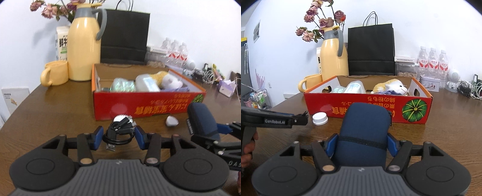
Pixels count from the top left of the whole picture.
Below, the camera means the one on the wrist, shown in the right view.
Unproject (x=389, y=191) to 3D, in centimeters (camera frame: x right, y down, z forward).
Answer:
(1.2, 3.7, 3.9)

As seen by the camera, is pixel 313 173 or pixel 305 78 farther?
pixel 305 78

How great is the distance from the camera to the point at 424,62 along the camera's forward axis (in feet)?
1.651

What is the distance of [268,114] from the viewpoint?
0.378ft

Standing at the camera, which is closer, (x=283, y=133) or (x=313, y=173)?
(x=313, y=173)

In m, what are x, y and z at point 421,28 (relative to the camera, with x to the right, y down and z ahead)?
(0.345, -0.466, 0.454)

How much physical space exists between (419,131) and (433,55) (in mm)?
518

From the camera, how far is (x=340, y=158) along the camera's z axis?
10.8 centimetres

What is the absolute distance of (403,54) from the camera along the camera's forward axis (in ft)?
1.886

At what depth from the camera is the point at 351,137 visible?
0.120 metres

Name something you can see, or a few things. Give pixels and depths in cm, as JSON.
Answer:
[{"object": "red box", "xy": [369, 98], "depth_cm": 24.4}]

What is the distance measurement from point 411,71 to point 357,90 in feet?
1.190

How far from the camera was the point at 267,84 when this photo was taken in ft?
3.986

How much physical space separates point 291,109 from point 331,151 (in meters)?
0.344

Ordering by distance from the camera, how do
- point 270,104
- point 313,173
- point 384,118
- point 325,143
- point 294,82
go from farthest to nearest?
point 270,104
point 294,82
point 384,118
point 325,143
point 313,173

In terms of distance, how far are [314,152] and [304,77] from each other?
1.020 m

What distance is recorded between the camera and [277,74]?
3.381ft

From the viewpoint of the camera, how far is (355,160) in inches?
4.19
